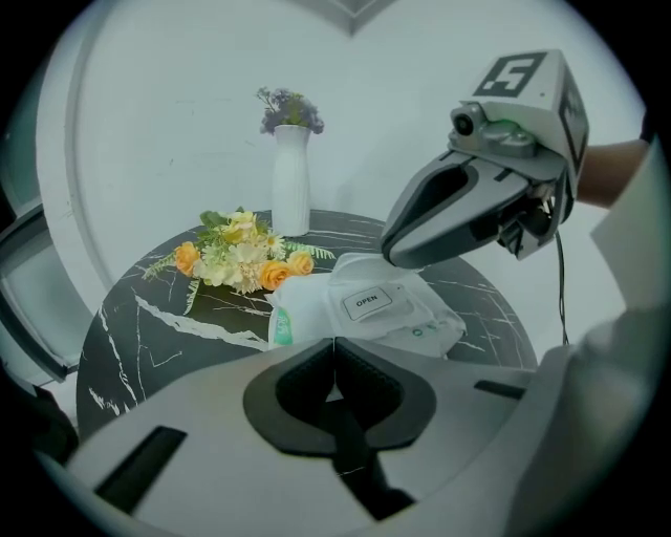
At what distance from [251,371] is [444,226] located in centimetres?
12.9

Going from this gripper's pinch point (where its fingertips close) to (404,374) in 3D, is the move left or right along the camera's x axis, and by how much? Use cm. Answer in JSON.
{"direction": "right", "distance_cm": 2.3}

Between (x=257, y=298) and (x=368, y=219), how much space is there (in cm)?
49.9

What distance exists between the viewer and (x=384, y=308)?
0.129 m

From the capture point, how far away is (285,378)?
0.061 m

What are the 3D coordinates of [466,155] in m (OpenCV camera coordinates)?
(0.105, -0.088, 0.089)

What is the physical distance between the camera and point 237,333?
14.4 centimetres

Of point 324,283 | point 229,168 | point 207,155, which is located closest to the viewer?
point 324,283

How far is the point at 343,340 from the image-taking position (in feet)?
0.332

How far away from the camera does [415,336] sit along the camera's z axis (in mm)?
116

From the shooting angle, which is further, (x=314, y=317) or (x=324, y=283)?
(x=324, y=283)

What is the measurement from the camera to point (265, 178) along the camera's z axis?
494 mm

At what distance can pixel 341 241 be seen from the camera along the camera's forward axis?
0.372m

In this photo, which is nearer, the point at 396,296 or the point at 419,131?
the point at 396,296

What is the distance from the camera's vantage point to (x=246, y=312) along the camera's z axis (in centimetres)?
16.9

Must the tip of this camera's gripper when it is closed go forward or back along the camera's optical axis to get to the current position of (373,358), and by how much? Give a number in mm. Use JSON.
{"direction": "back", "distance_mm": 34}

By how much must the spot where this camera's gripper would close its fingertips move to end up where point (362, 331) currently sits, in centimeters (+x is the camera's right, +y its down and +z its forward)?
(1.5, 0.2, 1.5)

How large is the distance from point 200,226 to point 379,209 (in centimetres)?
63.5

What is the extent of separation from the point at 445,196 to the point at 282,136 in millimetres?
319

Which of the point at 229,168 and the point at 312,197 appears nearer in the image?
the point at 229,168

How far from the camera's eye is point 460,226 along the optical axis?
0.242ft

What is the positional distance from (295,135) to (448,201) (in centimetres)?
31.8

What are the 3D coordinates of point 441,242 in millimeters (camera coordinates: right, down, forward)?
(64, -13, 83)

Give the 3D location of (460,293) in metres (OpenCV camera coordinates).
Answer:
(0.237, 0.053, 0.249)

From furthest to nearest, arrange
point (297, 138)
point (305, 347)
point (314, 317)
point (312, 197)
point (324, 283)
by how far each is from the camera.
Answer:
point (312, 197)
point (297, 138)
point (324, 283)
point (314, 317)
point (305, 347)

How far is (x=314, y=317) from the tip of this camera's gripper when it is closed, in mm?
29

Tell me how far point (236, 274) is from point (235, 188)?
1.437 ft
